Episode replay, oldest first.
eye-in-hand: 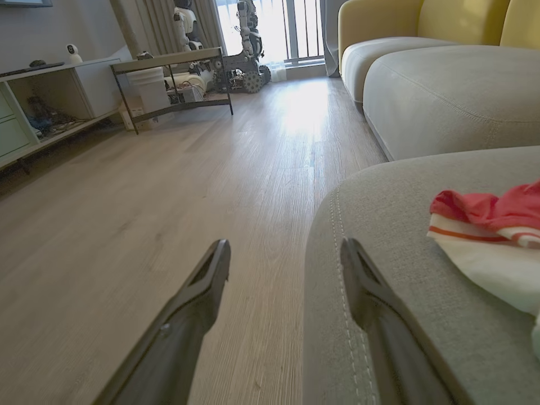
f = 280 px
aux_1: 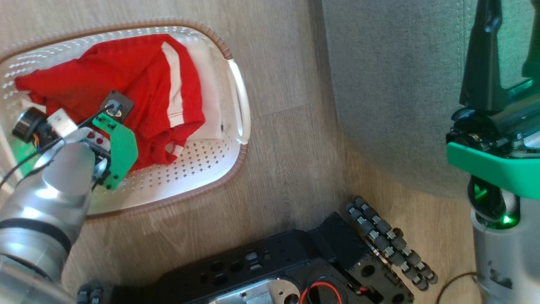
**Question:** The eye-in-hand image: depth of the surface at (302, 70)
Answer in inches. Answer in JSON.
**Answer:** {"result_in": 128.7}

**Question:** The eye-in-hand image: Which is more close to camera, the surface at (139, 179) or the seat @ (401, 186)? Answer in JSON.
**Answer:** {"result": "seat @ (401, 186)"}

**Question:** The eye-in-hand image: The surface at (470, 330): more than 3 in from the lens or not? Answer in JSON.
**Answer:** {"result": true}

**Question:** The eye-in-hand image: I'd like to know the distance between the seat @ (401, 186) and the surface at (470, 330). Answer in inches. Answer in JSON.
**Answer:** {"result_in": 6.2}

